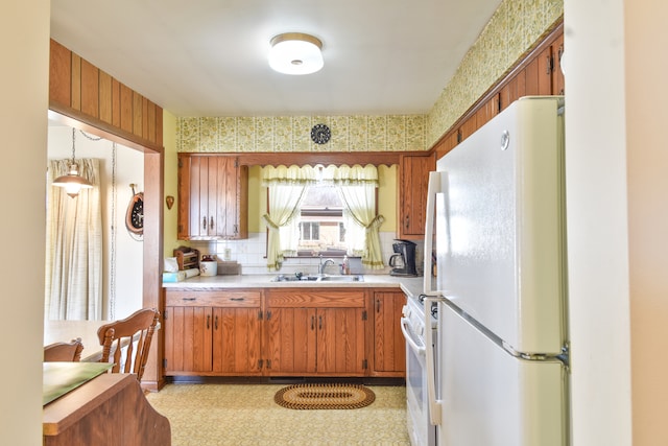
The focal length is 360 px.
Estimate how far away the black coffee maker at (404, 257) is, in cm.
368.2
